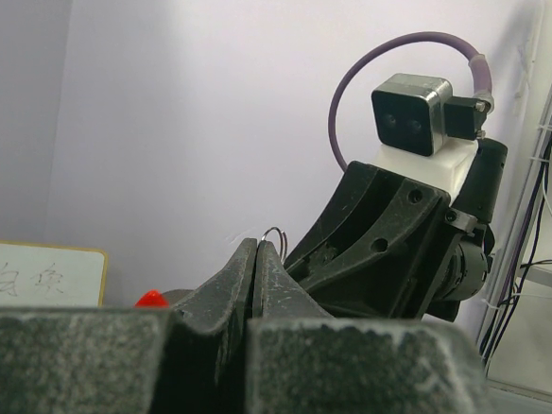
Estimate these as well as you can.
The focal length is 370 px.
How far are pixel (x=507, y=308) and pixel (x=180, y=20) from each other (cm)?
89.4
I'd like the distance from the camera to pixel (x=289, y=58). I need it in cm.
76.4
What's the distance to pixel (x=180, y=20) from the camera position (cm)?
78.2
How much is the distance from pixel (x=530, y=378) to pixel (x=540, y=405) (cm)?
5.2
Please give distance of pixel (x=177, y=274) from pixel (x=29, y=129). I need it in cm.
44.3
